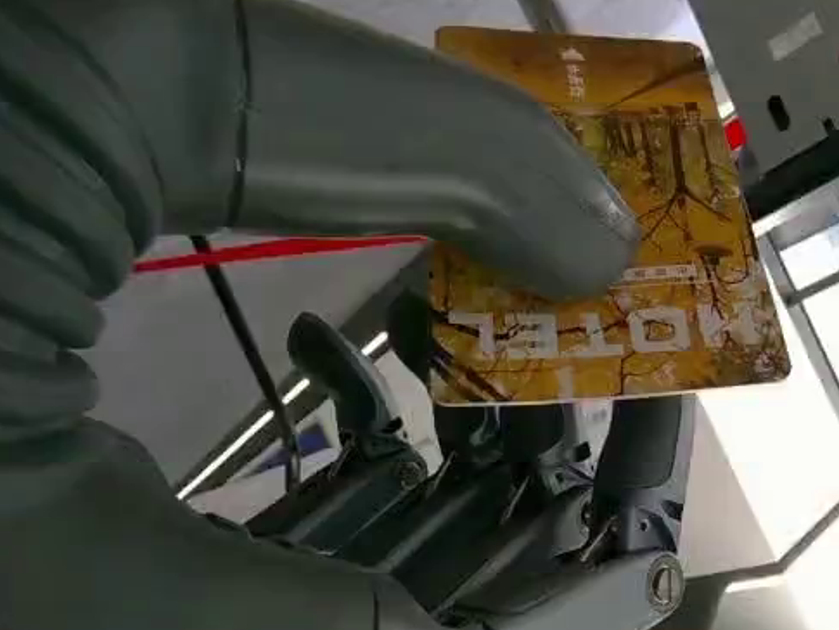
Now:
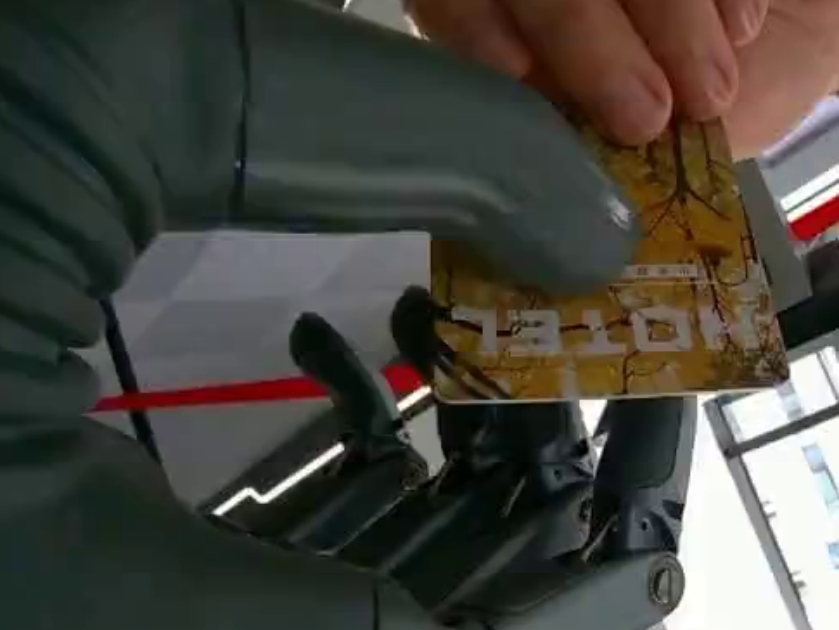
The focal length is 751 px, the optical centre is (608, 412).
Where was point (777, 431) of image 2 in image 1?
[836, 276]
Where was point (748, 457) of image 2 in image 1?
[808, 303]
